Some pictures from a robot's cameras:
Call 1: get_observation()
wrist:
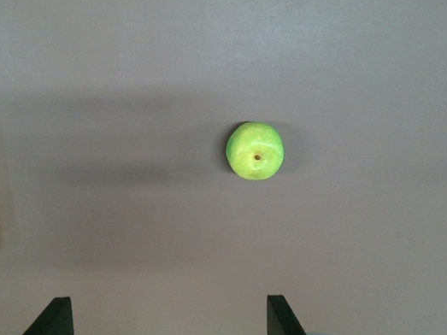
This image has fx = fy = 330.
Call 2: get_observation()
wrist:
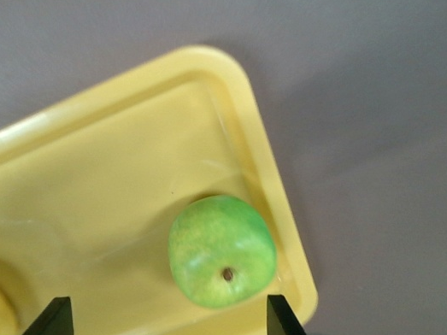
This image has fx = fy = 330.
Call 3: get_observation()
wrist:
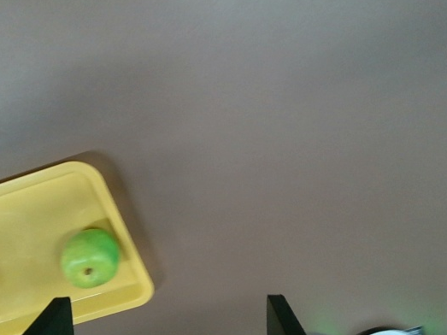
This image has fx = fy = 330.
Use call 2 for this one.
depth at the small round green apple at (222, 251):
22 centimetres
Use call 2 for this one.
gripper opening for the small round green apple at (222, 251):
7 centimetres
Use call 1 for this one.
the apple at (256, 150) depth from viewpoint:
44 centimetres
